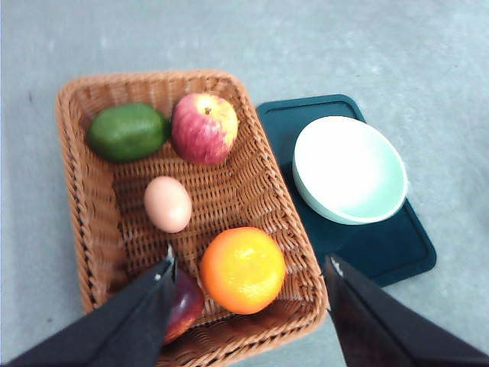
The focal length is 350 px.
1. How long is the green avocado in actual size, in centimetres? Roughly is fine. Say it as you would aloud.
eight centimetres
2. Quick one: is the red-and-yellow apple near (204, 120) under 10 centimetres wide? Answer yes or no.
yes
3. How wide is the green avocado, so I know how far to open the claw, in centimetres? Roughly is fine. Say it as you would aloud.
six centimetres
4. How wide does the pale tan egg measure, in centimetres? Roughly is fine. Say it as you would aloud.
four centimetres
5. Where along the depth axis is the green avocado, counting from the camera, in centimetres? Roughly is fine. Say it as you would aloud.
thirty-four centimetres
